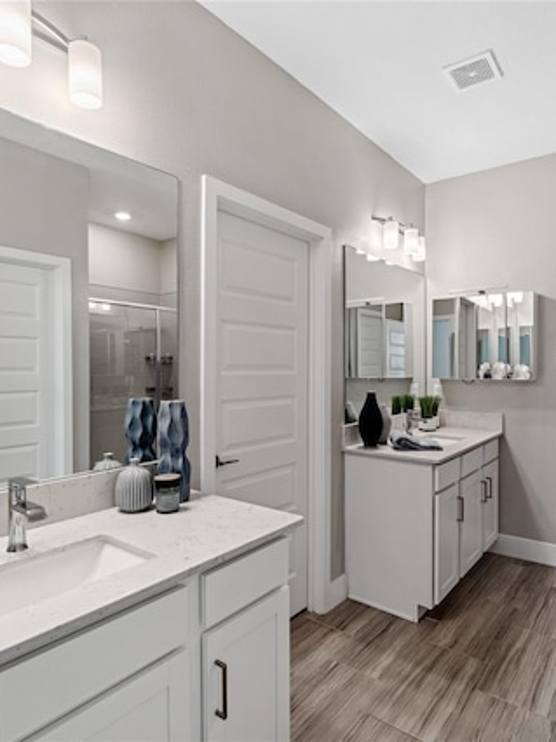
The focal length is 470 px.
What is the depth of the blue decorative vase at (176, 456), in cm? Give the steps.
Opposite edges: (178, 399), (181, 502)
Actual span: about 36.2 cm
Apparent span = sqrt((181 - 178)^2 + (502 - 399)^2) = 103 px
Distance from the camera = focal length * actual span / apparent span = 470 * 36.2 / 103 = 165.2 cm
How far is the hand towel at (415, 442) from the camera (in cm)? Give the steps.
Opposite edges: (389, 441), (439, 443)
Actual span: about 29.0 cm
Apparent span = sqrt((439 - 389)^2 + (443 - 441)^2) = 50 px
Distance from the camera = focal length * actual span / apparent span = 470 * 29.0 / 50 = 272.6 cm
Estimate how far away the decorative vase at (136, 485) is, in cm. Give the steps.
Opposite edges: (133, 458), (133, 513)
Actual span: about 18.2 cm
Apparent span = 513 - 458 = 55 px
Distance from the camera = focal length * actual span / apparent span = 470 * 18.2 / 55 = 155.5 cm
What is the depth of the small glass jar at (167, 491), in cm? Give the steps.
Opposite edges: (167, 472), (167, 514)
Actual span: about 13.6 cm
Apparent span = 514 - 472 = 42 px
Distance from the camera = focal length * actual span / apparent span = 470 * 13.6 / 42 = 152.2 cm
